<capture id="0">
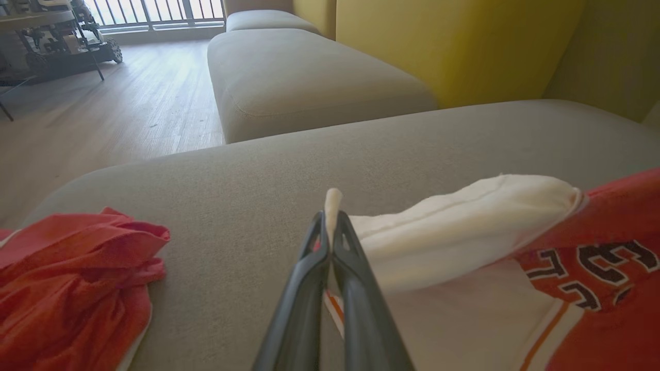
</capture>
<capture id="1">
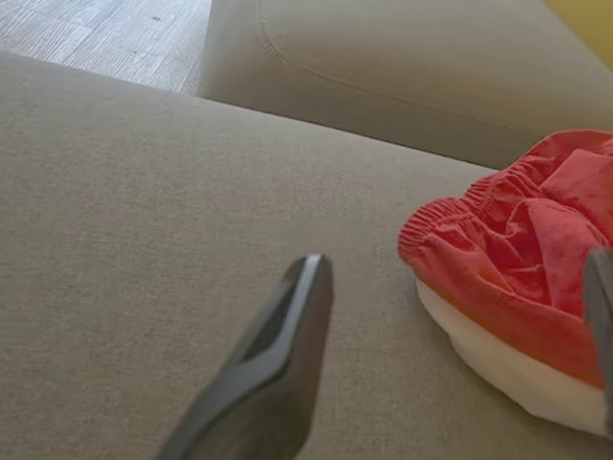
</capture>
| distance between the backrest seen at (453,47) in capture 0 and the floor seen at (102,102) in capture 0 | 1.740m |
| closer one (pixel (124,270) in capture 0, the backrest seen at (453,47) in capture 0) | pixel (124,270) in capture 0 |
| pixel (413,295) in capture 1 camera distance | 0.293m |
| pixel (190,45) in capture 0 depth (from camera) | 2.478m |
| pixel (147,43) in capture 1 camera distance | 1.217m |
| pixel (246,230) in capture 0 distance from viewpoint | 0.232m |
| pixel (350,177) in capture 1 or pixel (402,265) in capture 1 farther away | pixel (350,177) in capture 1 |
